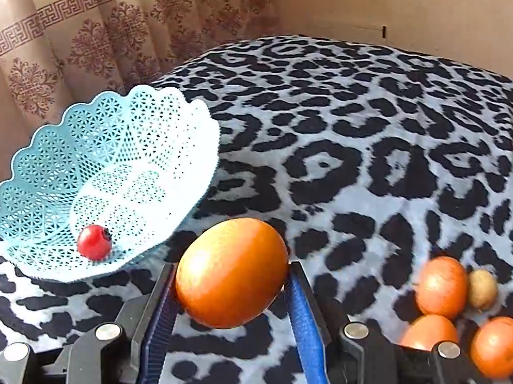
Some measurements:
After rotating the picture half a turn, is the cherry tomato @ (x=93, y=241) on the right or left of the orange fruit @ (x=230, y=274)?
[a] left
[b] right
[b]
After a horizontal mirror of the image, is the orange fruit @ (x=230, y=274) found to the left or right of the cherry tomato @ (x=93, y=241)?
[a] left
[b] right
[a]
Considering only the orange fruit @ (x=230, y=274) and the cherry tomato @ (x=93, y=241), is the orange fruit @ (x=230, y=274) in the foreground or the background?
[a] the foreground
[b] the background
[a]
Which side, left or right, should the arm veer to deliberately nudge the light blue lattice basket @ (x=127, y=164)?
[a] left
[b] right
[a]
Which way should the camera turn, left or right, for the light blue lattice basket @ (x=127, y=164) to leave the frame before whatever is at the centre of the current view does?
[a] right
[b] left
[a]
